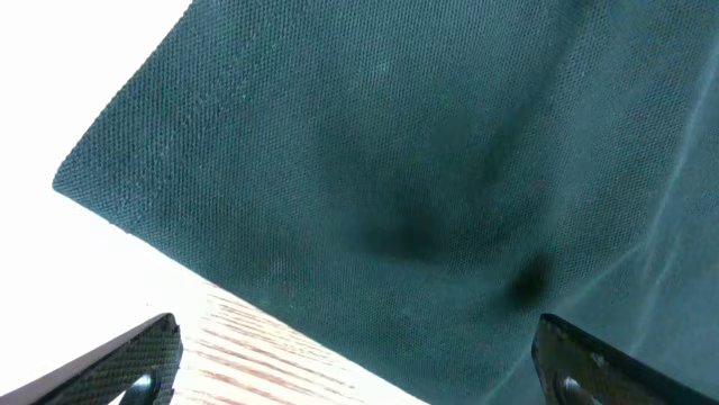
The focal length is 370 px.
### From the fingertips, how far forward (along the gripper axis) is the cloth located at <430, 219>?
Around 0.025 meters

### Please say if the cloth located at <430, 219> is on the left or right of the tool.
Right

